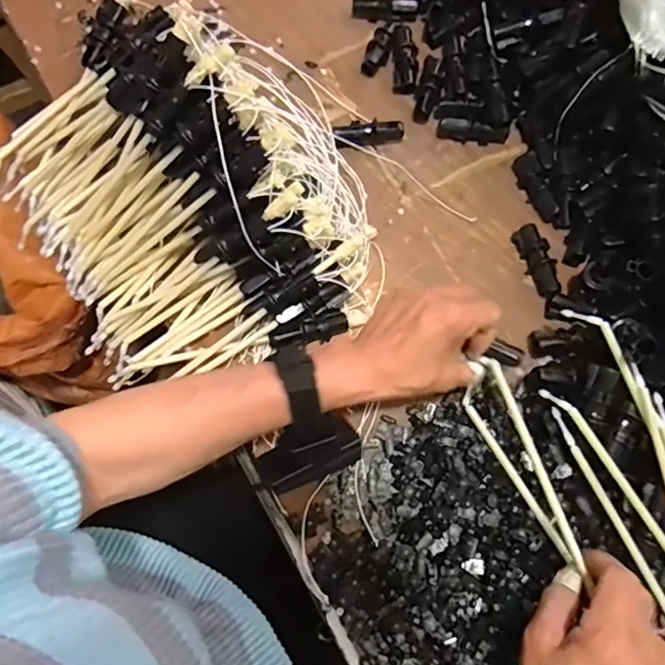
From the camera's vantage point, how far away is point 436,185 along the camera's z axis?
1.660ft

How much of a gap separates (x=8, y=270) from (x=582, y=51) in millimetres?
647

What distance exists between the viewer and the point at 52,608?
23.0cm

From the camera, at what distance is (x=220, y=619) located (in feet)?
1.208

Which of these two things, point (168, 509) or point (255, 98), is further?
point (168, 509)

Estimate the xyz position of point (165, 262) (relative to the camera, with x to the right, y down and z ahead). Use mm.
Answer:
(-139, -58, 456)

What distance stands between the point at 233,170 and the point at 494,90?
0.261 metres

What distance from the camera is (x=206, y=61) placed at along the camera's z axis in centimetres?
38.7

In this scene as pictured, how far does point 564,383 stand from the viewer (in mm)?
408

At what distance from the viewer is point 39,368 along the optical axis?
2.267ft

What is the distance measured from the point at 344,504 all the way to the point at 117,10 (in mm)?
492

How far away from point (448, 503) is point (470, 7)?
47.3 centimetres

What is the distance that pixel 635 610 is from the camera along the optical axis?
310 millimetres

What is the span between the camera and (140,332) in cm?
45.0

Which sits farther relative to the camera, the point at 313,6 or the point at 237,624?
the point at 313,6

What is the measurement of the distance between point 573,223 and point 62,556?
0.447m

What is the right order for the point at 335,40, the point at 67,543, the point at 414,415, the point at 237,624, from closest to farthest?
the point at 67,543, the point at 237,624, the point at 414,415, the point at 335,40

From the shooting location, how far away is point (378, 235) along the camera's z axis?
0.490m

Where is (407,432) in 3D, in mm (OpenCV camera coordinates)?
(61, 81, 435)

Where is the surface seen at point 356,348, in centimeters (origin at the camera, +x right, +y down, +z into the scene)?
(1.7, 1.1, 38.1)

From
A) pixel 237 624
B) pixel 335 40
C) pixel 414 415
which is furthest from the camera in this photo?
pixel 335 40

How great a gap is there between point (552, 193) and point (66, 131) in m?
0.439
